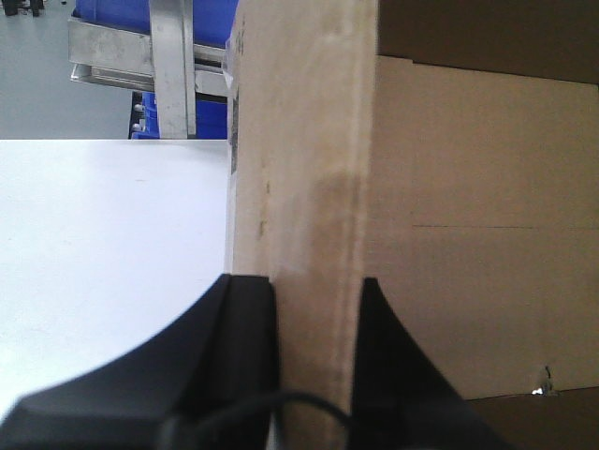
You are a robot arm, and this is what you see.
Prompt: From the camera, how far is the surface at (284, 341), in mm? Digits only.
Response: 92

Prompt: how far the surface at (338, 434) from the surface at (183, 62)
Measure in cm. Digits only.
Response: 62.9

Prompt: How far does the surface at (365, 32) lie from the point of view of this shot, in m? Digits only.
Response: 0.072

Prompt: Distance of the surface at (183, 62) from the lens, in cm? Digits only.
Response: 63.9

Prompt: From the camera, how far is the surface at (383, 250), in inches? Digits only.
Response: 14.2

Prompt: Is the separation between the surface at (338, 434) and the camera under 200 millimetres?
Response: Yep

